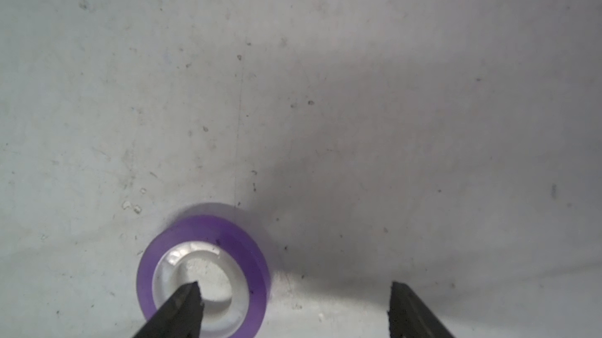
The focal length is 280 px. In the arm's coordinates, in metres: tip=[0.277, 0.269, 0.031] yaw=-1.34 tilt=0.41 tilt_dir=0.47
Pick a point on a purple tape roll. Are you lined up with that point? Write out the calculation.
Purple tape roll: at (214, 230)
Going straight down, the gripper lands at: (300, 271)
Gap right in the picture ~ -0.033 m
Gap up in the picture ~ 0.016 m
Picture right, in the arm's axes = (cos(yaw), sin(yaw)) = (cos(-1.34), sin(-1.34)) = (0.229, -0.973)
Picture up, in the arm's axes = (-sin(yaw), cos(yaw)) = (0.973, 0.229)
Move = gap right * picture right + gap up * picture up = -0.033 * (0.229, -0.973) + 0.016 * (0.973, 0.229) = (0.008, 0.036) m
Goal = tip + move = (0.277, 0.269) + (0.008, 0.036) = (0.285, 0.305) m
Distance to move = sqrt(0.008**2 + 0.036**2) = 0.037 m
Lined up (within 0.02 m)? 0.037 >= 0.02, so no
